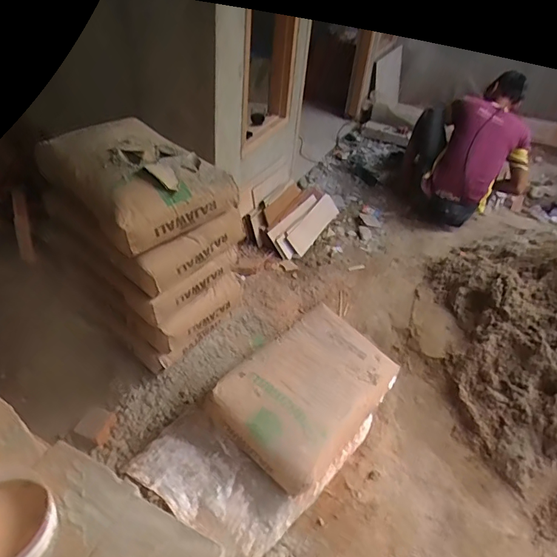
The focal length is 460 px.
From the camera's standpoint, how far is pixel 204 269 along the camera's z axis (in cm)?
149.8

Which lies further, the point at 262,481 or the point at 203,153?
the point at 203,153

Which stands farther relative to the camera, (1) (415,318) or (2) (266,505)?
(1) (415,318)

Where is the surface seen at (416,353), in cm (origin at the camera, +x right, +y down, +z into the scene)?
(57.2, 31.0, 190.6)

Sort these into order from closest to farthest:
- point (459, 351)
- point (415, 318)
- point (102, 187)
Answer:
point (102, 187), point (459, 351), point (415, 318)

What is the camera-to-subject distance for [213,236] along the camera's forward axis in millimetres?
1421

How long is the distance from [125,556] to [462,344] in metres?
1.481

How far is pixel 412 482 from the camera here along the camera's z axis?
58.83 inches

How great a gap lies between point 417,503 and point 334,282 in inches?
44.92

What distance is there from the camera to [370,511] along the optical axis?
4.626 feet

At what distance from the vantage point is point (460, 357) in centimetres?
180.7

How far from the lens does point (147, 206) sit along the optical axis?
4.069ft

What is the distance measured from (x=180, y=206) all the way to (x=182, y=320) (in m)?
0.401

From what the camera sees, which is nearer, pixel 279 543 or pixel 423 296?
pixel 279 543

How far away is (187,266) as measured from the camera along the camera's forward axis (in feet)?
4.580

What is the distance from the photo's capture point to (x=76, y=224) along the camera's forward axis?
4.760 feet

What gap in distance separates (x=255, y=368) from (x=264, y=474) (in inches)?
11.93

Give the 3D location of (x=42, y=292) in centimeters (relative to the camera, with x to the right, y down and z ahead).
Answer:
(-98.8, 6.0, 192.5)

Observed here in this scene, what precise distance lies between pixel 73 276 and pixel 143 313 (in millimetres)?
376

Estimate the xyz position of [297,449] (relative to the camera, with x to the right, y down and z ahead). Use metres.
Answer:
(0.052, 0.461, 1.244)

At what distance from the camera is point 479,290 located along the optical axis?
6.695 feet

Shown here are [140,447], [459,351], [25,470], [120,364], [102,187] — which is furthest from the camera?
[459,351]

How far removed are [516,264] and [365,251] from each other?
76.3 centimetres
